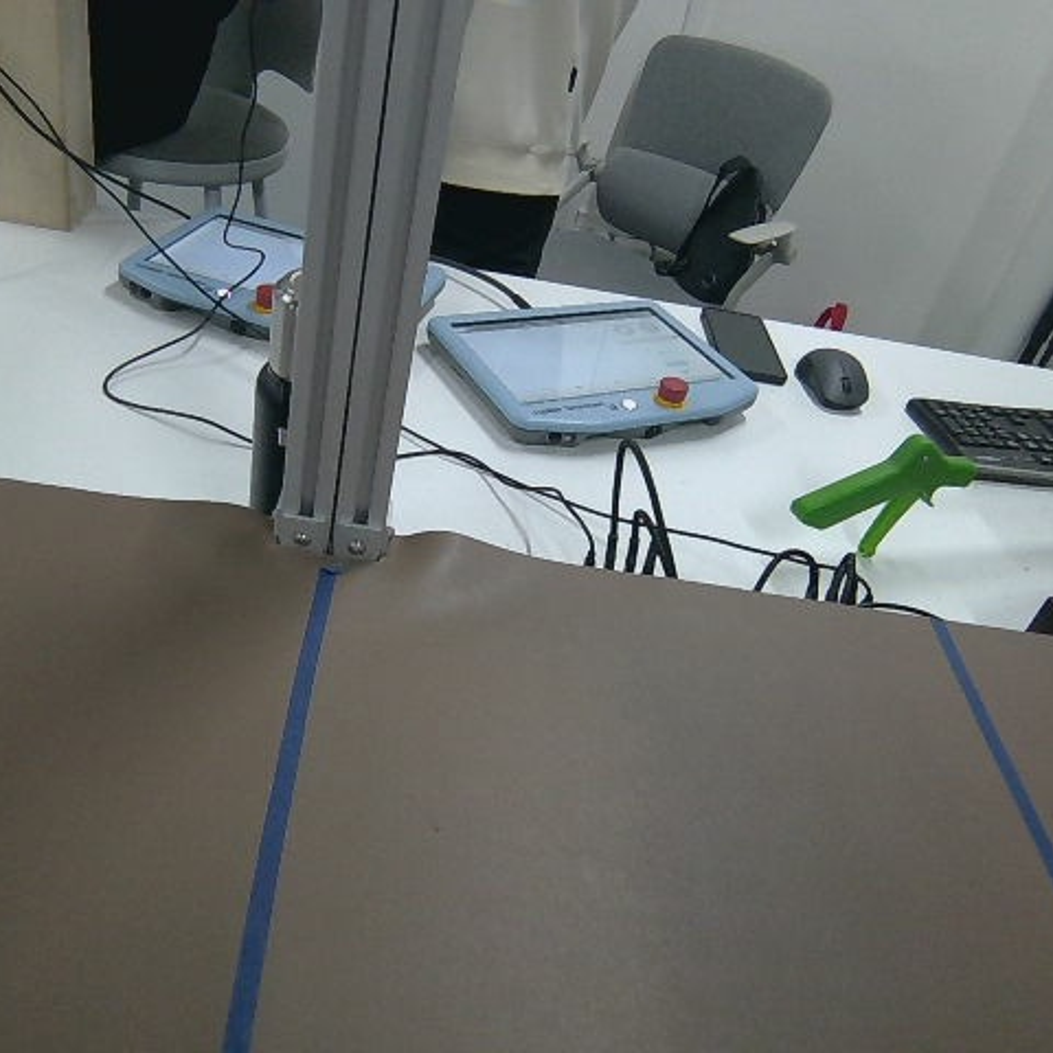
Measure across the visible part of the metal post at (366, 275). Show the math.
Actual span ≈ 6.0 cm
Opposite edges: (303, 266), (420, 283)
Span in pixels = √((420 − 303)² + (283 − 266)²) = 118 px
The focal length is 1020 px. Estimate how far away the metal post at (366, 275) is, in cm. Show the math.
Depth = focal length × actual span / span in pixels = 1020 × 6.0 / 118 = 51.9 cm
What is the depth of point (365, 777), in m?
0.493
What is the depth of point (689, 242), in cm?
221.7
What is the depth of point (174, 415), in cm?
90.4
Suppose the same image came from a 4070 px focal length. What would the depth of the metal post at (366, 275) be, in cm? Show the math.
Depth = focal length × actual span / span in pixels = 4070 × 6.0 / 118 = 206.9 cm
